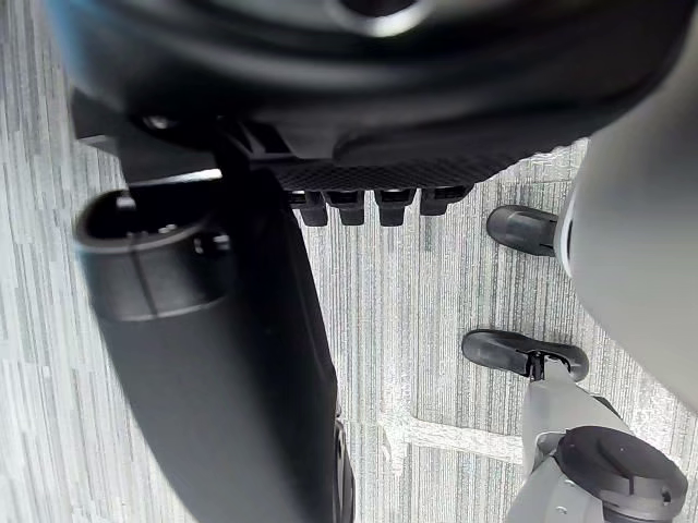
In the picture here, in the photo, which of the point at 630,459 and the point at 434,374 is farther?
the point at 434,374

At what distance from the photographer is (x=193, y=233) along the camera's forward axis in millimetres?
44

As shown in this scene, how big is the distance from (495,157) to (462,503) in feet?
2.497

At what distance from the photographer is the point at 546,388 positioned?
454 mm

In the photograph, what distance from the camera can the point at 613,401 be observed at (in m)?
0.535

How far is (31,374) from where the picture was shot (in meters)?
1.006

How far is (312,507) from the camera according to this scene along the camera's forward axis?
67mm

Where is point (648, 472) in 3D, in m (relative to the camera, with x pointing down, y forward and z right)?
(0.153, 0.236, 0.215)

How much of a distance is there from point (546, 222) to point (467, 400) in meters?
0.337

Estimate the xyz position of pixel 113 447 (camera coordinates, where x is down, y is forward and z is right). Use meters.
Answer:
(0.501, 0.894, -0.667)

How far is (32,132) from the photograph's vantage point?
863mm

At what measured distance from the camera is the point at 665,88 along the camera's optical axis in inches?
5.24

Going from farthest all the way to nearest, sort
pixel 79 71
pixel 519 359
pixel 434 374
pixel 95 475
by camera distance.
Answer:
pixel 95 475 > pixel 434 374 > pixel 519 359 > pixel 79 71

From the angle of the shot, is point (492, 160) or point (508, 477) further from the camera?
point (508, 477)

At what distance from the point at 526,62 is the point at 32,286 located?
1331 mm

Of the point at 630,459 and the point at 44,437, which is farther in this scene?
the point at 44,437

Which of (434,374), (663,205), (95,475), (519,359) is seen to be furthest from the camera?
(95,475)

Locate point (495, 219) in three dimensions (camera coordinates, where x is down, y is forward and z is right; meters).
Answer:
(-0.075, 0.535, 0.227)

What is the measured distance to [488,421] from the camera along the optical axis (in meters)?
0.589

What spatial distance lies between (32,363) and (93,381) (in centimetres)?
29.9

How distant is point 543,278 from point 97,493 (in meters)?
1.323

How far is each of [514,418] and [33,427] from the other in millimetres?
1431

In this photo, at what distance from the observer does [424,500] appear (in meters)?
0.649
